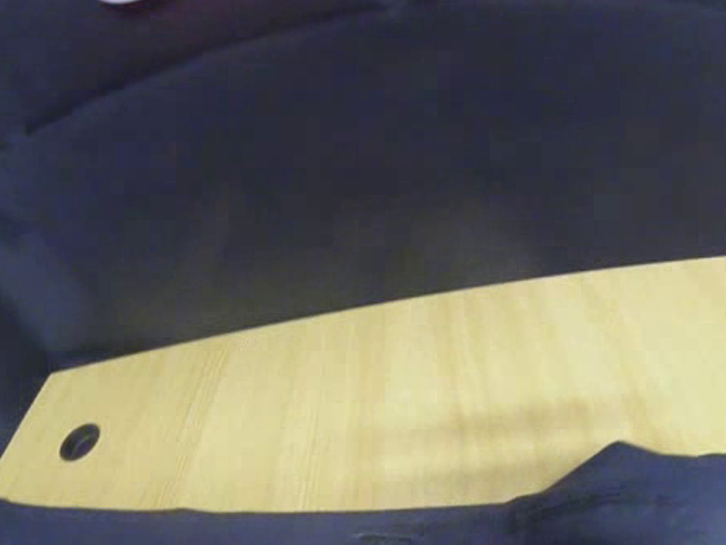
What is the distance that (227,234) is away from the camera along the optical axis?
47.5 centimetres

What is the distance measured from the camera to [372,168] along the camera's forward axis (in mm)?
425

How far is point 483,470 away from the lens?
32.9 centimetres

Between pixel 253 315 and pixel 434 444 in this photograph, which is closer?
pixel 434 444

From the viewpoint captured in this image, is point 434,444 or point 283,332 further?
point 283,332

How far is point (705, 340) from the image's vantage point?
38.0 centimetres

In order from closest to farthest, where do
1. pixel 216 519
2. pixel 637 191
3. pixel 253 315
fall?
1. pixel 216 519
2. pixel 637 191
3. pixel 253 315

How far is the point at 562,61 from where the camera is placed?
34.6 cm

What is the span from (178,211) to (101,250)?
10.8 centimetres

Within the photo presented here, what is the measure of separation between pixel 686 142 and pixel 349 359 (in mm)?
383

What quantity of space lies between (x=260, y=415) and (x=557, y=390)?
0.844 feet

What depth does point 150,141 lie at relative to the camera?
0.407 metres

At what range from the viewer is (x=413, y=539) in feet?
0.883

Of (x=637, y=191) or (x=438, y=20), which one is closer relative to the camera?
(x=438, y=20)

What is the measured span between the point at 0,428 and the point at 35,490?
32.1cm

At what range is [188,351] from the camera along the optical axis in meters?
0.572

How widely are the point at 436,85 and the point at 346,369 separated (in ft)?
0.944

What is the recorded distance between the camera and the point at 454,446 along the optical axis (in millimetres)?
357

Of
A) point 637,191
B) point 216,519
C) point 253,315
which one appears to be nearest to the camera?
point 216,519

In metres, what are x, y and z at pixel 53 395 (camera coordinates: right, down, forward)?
(-0.416, 0.167, 0.596)

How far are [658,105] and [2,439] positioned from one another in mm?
1008

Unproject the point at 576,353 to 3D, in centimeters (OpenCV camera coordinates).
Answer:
(18.0, 6.7, 40.9)

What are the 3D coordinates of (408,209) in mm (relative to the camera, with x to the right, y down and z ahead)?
(40, -63, 451)
